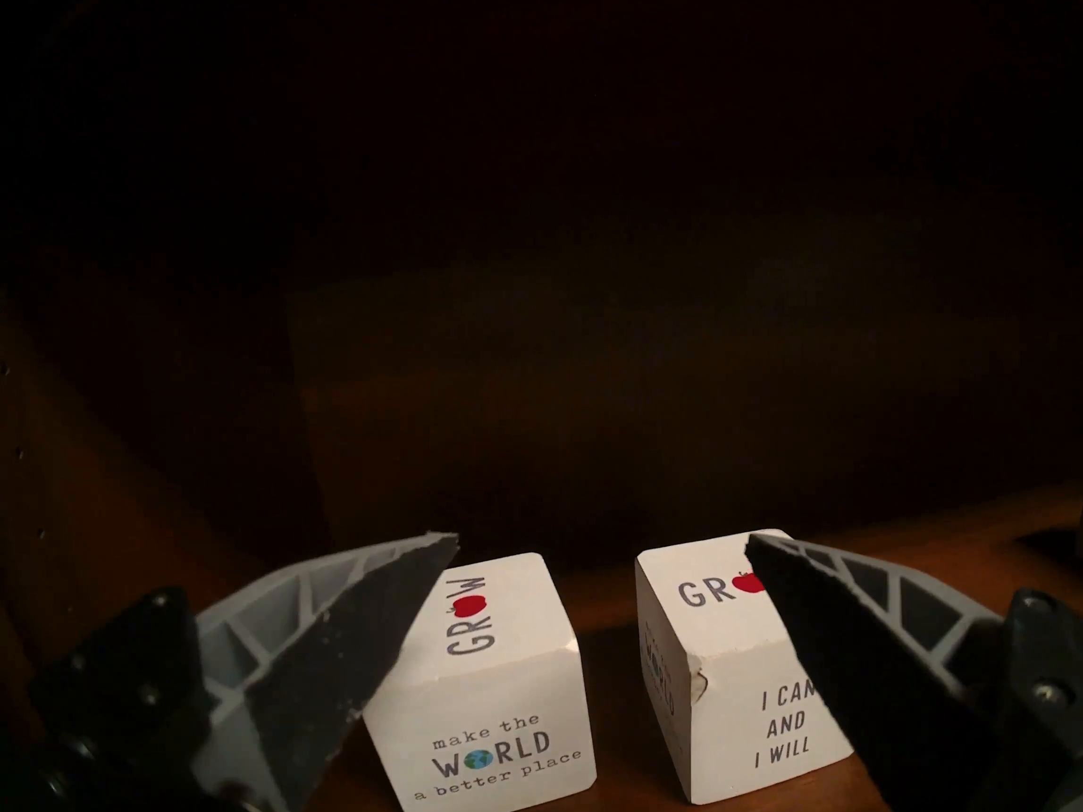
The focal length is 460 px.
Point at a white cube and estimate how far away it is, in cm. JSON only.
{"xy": [744, 719], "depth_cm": 14.9}
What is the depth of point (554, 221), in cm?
33.9
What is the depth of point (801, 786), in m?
0.157
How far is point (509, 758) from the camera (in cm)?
15.5
